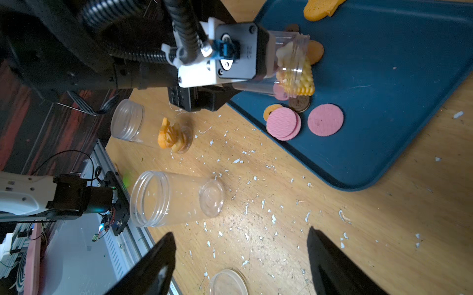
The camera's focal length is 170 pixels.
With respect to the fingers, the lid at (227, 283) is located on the left.
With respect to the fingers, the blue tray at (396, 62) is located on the right.
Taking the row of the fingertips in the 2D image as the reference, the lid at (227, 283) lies below it.
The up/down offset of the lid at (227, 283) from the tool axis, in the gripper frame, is 7.5 inches down.
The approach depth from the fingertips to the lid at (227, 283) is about 2.8 inches.
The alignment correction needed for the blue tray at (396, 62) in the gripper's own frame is 7.2 inches to the right and 3.3 inches up.
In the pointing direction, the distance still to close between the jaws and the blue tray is 6.1 inches.
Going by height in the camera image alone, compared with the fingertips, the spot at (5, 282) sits lower.
